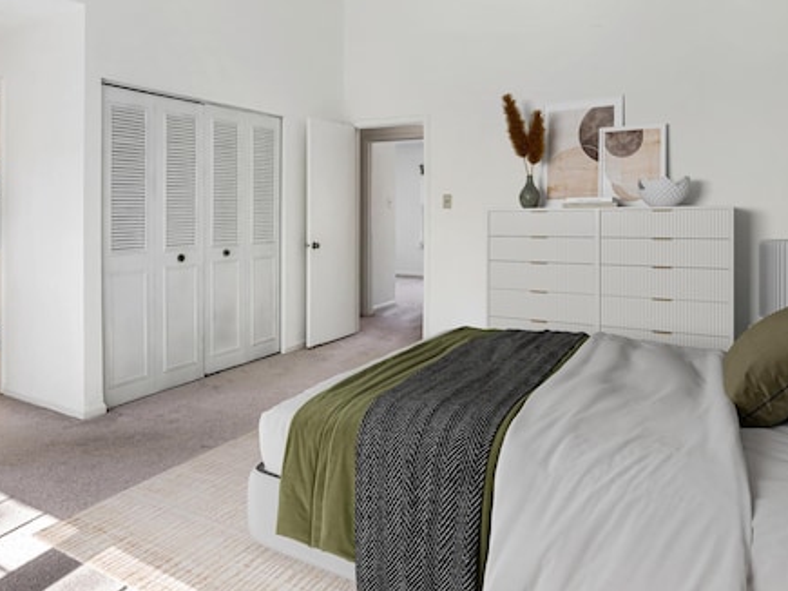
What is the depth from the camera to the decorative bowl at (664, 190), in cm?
387.6
